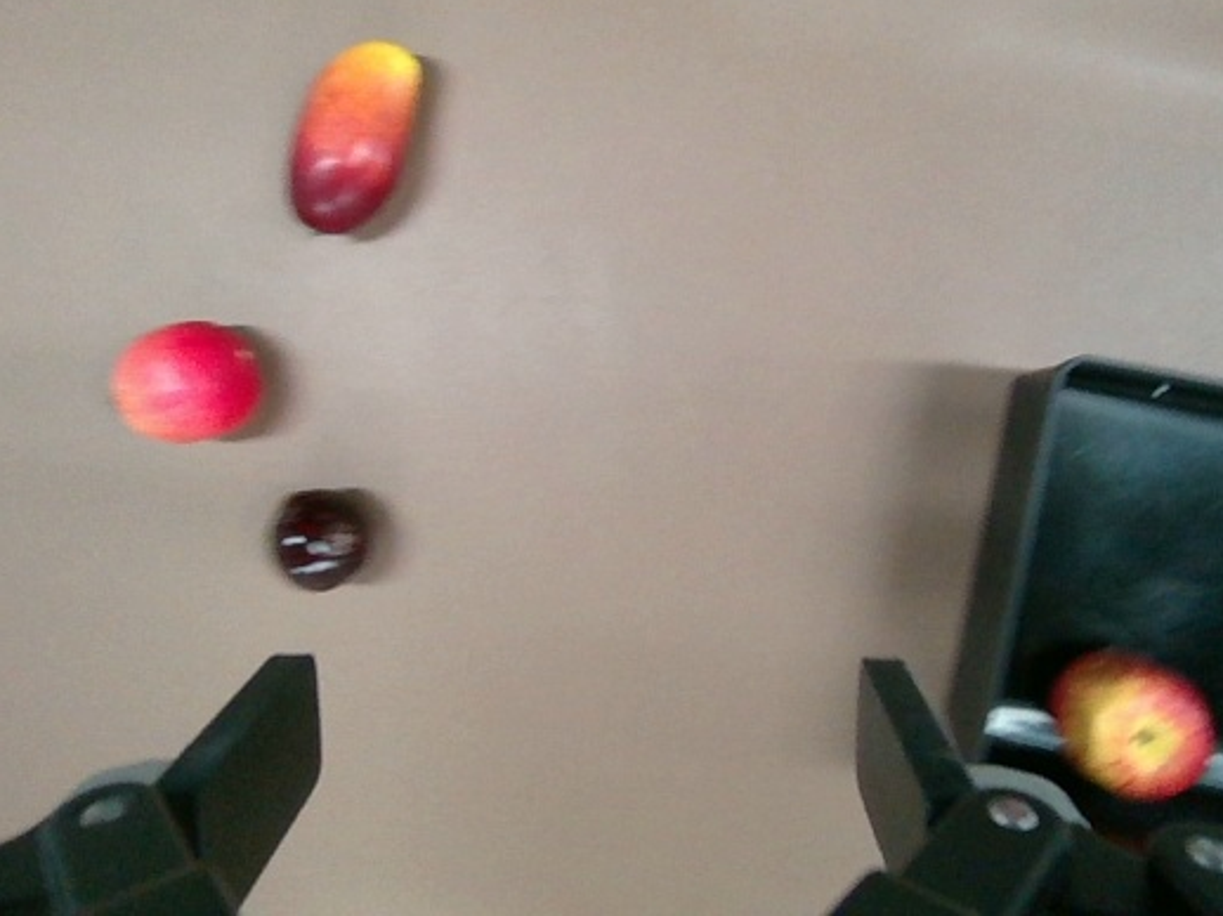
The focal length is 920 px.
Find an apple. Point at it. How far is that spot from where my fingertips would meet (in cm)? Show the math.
Where the fingertips would meet: pixel (587, 705), depth ≈ 16.4 cm
Apple: pixel (1134, 721), depth ≈ 47.2 cm
Forward = object depth - fingertip depth = 47.2 - 16.4 = 30.8 cm
Right of the fingertips ≈ 26.5 cm
Down from the fingertips ≈ 12.6 cm
Straight-line distance = √(forward² + right² + down²) = √(30.8² + 26.5² + 12.6²) = 42.5 cm
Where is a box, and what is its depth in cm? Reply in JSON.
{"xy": [1186, 520], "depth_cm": 53.1}
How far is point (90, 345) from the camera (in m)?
0.611
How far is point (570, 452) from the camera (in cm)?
57.4
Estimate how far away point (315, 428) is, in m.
0.594
